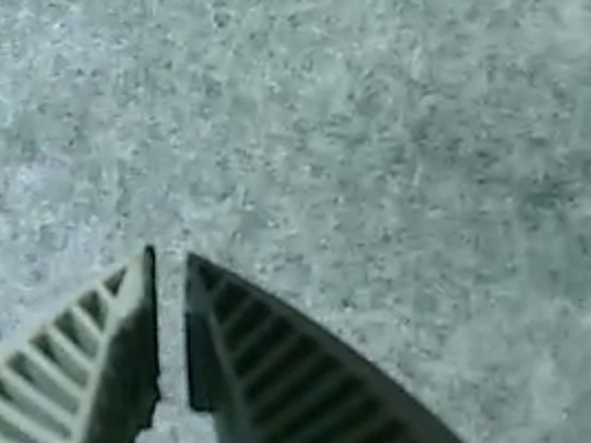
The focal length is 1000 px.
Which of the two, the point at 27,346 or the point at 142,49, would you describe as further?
the point at 142,49

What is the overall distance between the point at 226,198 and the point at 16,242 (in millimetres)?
47

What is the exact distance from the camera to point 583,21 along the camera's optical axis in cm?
21.0

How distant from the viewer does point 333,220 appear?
0.696 ft

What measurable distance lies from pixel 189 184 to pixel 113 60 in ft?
0.10

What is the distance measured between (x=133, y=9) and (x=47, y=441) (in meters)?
0.13

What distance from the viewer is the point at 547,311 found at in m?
0.21

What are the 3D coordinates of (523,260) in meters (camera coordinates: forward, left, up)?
(0.211, -0.047, -0.008)

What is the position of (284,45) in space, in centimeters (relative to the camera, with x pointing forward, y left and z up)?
(21.2, 0.2, 3.8)

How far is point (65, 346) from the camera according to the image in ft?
0.37

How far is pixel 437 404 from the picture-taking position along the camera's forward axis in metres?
0.21

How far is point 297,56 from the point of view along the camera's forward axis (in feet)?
0.69

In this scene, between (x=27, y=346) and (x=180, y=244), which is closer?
(x=27, y=346)

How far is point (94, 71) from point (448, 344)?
95 millimetres

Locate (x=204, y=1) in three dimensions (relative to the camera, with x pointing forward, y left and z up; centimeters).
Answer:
(21.3, 2.0, 4.7)

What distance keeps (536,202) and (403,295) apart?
3.4cm

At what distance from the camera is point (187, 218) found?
21.3cm

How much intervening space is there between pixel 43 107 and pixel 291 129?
0.177 ft

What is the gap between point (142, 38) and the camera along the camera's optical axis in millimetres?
213

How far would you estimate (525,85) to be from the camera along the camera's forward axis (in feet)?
0.69
